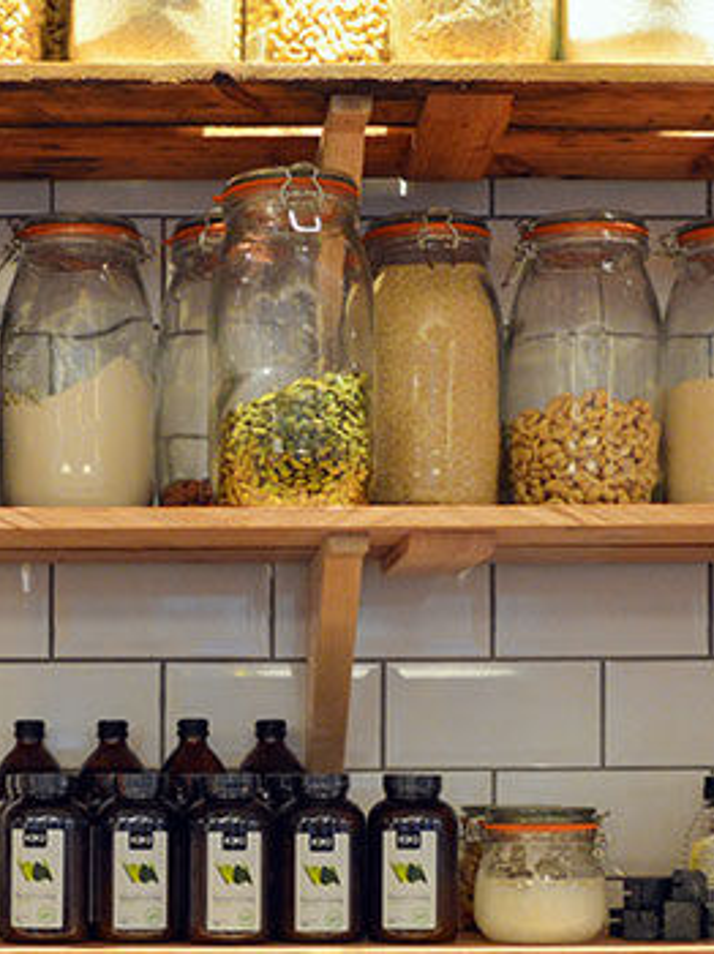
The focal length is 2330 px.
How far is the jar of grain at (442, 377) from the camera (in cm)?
206.1
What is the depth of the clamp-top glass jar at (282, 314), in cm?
202.3
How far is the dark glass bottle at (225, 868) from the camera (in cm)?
200.2
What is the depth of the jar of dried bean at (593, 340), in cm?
209.6
